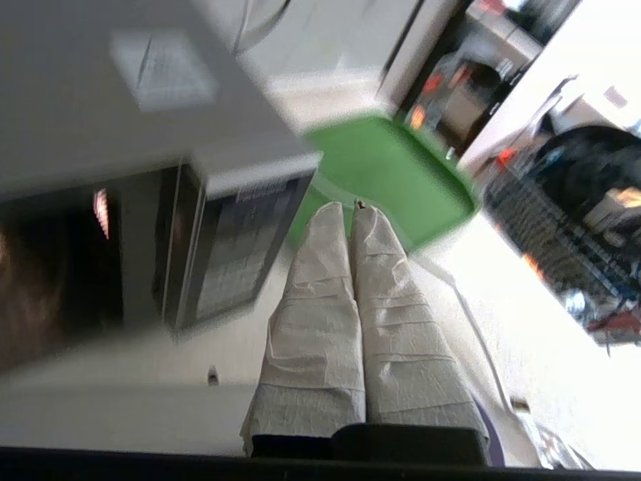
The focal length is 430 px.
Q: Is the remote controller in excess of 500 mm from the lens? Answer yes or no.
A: This image doesn't seem to have a remote controller in it.
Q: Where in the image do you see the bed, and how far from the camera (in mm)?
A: The camera can't see the bed from here.
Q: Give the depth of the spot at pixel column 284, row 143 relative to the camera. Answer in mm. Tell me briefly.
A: Somewhere near 314 mm.
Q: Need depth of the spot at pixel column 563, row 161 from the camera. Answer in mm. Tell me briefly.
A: Maybe 1153 mm.
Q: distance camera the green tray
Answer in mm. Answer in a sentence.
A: Its depth is about 782 mm.
